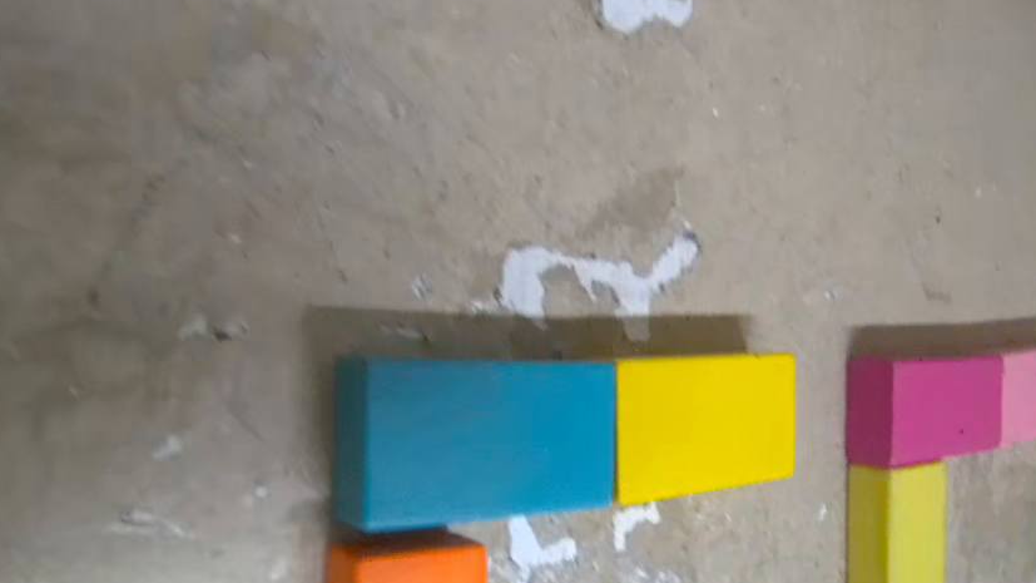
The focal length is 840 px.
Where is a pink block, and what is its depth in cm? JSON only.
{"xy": [922, 409], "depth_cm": 24.7}
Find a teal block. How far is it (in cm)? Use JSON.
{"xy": [462, 440], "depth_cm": 16.2}
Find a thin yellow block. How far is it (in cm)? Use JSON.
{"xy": [897, 498], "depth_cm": 24.4}
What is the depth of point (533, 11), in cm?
18.5
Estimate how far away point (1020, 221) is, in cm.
30.4
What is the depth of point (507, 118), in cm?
18.3
